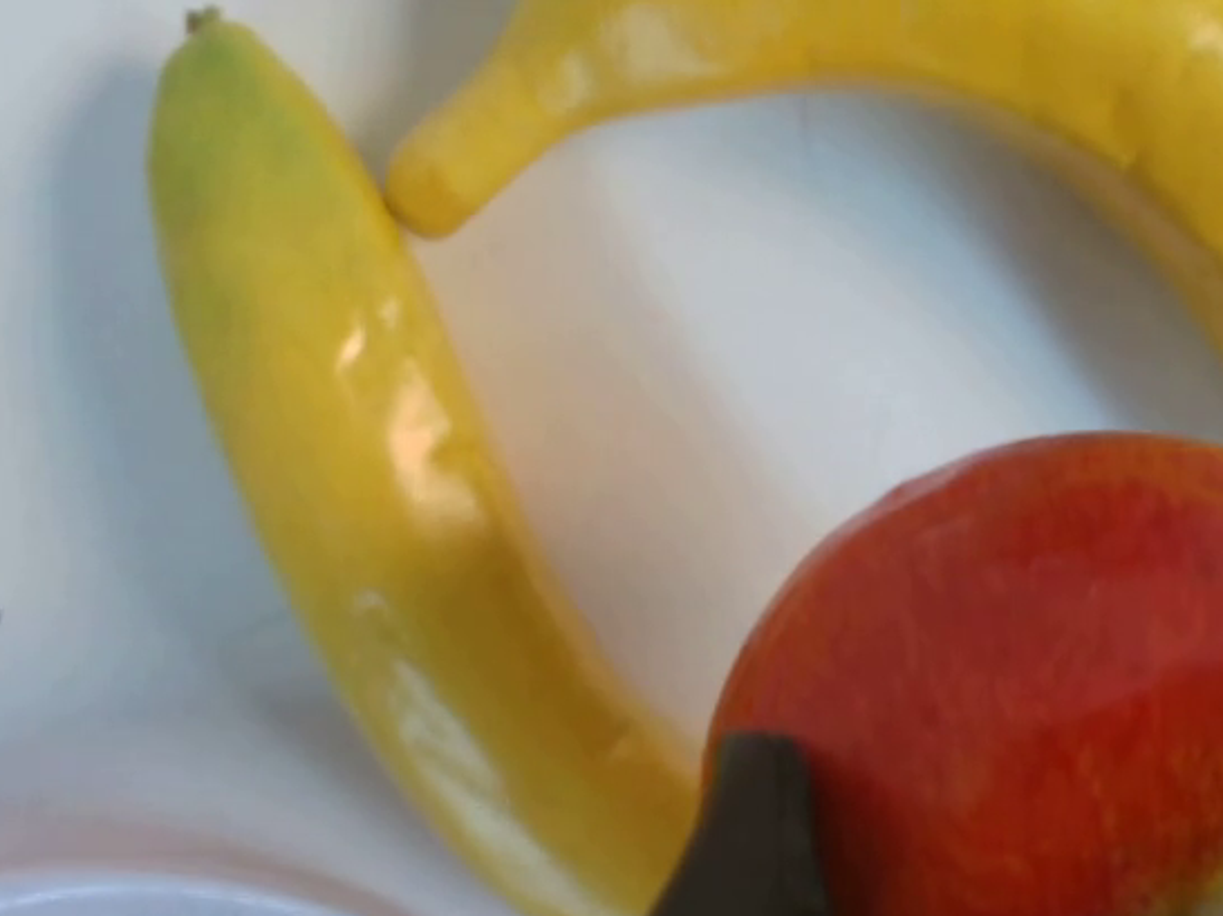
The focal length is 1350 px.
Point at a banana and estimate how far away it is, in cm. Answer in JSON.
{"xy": [473, 681], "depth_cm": 18.4}
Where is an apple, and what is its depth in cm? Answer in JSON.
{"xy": [1085, 677], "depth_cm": 9.1}
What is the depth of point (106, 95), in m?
0.193
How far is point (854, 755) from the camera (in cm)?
9.6
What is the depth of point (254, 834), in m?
0.225
